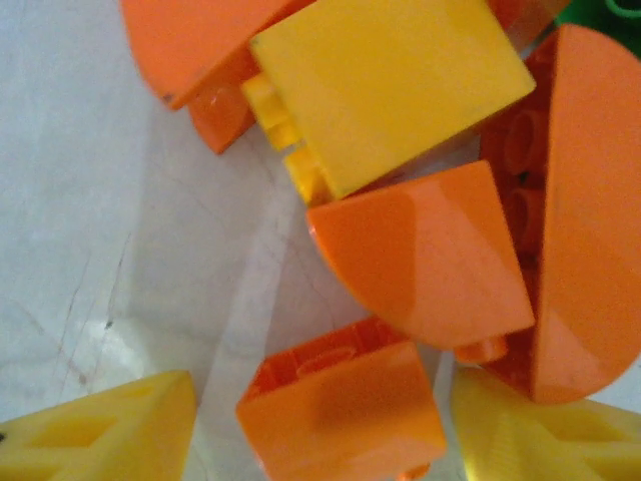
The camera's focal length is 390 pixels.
the surface at (x=323, y=266) / the small orange brick seen at (x=341, y=406) distance (inches) = 1.4
the surface at (x=124, y=157) range from camera (inches) = 3.8
the small orange brick seen at (x=341, y=406)/the surface at (x=134, y=307) farther from lens = surface at (x=134, y=307)
the surface at (x=547, y=222) depth value (inches) = 2.5
nearer item, the surface at (x=323, y=266) vs the surface at (x=581, y=352) = surface at (x=581, y=352)
